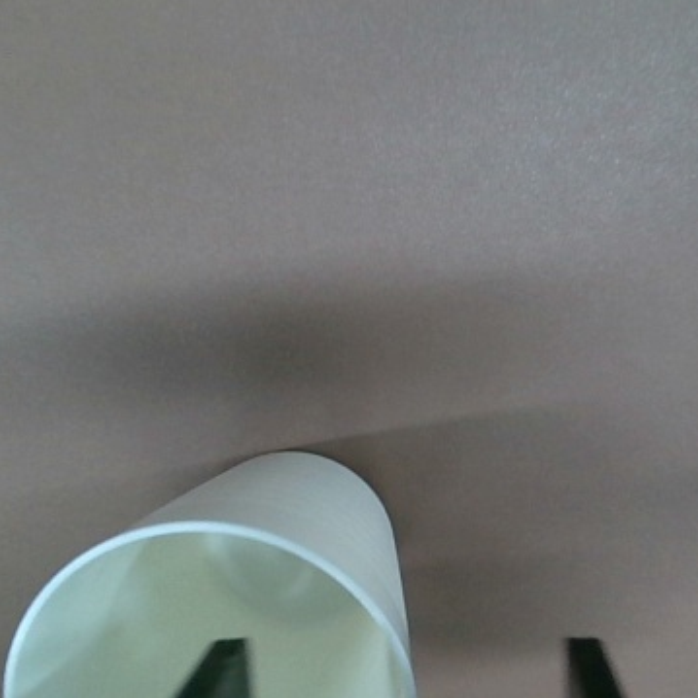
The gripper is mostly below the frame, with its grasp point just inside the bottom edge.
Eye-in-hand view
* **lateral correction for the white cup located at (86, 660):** 0.064 metres to the left
